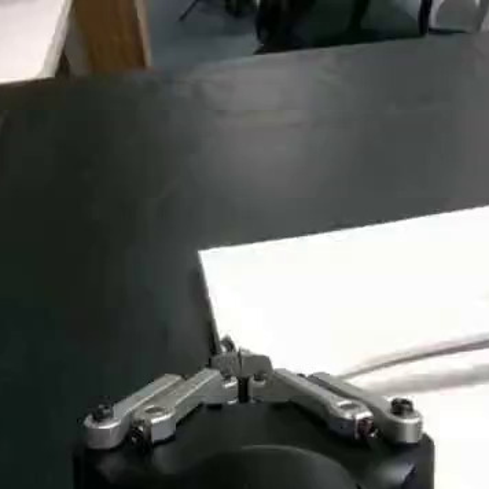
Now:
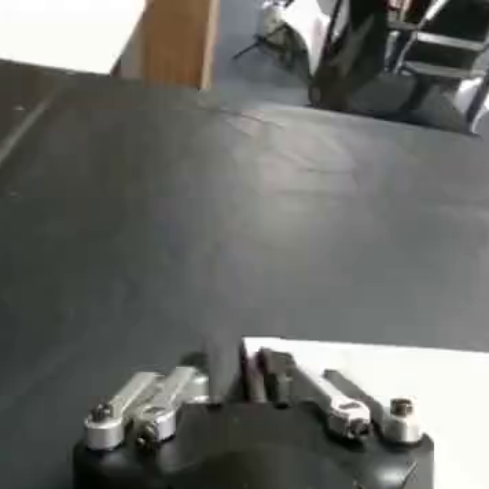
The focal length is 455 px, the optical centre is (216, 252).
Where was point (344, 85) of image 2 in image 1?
[288, 20]
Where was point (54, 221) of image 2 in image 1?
[34, 217]
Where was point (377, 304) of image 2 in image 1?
[312, 212]
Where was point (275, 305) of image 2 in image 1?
[227, 235]
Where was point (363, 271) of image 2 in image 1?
[298, 189]
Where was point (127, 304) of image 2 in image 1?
[107, 264]
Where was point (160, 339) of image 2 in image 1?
[138, 284]
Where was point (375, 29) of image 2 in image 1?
out of view
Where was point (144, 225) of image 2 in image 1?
[109, 200]
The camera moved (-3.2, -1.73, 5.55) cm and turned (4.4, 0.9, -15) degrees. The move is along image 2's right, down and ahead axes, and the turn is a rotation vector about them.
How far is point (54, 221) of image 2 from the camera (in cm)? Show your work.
Same point in image 1: (34, 217)
Lens distortion: small
Without the rotation = (34, 217) rotated by (-4.4, -0.9, 15) degrees = (38, 205)
Parallax in x = 38 - 54 = -16 px
Pixels from centre = 38 - 216 = -178 px
Depth = (focal length · move right - pixels from centre · move ahead) / parallax = (455 · (-3.2) - (-178) · 5.55) / (-16) = (-1456 - (-987.9)) / (-16) = -468.1 / (-16) = 29.3 cm
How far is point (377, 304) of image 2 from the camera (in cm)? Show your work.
Same point in image 1: (312, 212)
Lens distortion: small
Without the rotation = (312, 212) rotated by (-4.4, -0.9, 15) degrees = (307, 272)
Parallax in x = 307 - 377 = -70 px
Pixels from centre = 307 - 216 = 91 px
Depth = (focal length · move right - pixels from centre · move ahead) / parallax = (455 · (-3.2) - 91 · 5.55) / (-70) = (-1456 - 505.05) / (-70) = -1961.05 / (-70) = 28.0 cm
